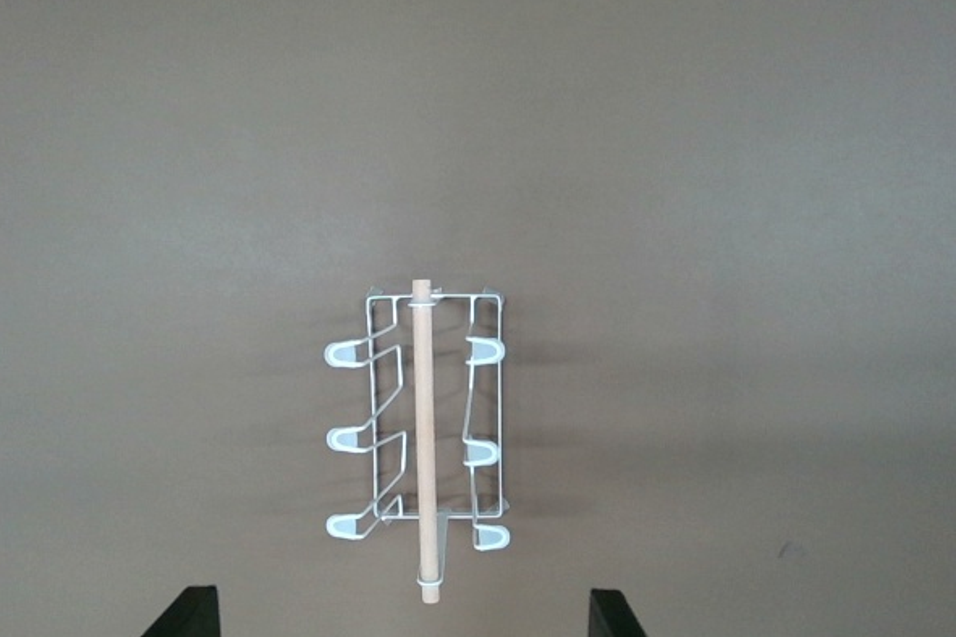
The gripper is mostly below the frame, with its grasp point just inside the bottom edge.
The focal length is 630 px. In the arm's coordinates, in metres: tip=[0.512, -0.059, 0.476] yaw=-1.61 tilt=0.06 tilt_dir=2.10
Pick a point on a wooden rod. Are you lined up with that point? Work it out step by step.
Wooden rod: pixel (423, 286)
Spot straight below the gripper: (456, 395)
Gap right in the picture ≈ -0.017 m
Gap up in the picture ≈ 0.101 m
Picture right, in the arm's axes = (cos(yaw), sin(yaw)) = (cos(-1.61), sin(-1.61)) = (-0.039, -0.999)
Picture up, in the arm's axes = (-sin(yaw), cos(yaw)) = (0.999, -0.039)
Move = gap right * picture right + gap up * picture up = -0.017 * (-0.039, -0.999) + 0.101 * (0.999, -0.039) = (0.102, 0.013) m
Goal = tip + move = (0.512, -0.059) + (0.102, 0.013) = (0.614, -0.046) m
Length of the move = sqrt(0.102^2 + 0.013^2) = 0.103 m
Lined up (within 0.02 m)? 0.103 >= 0.02, so no
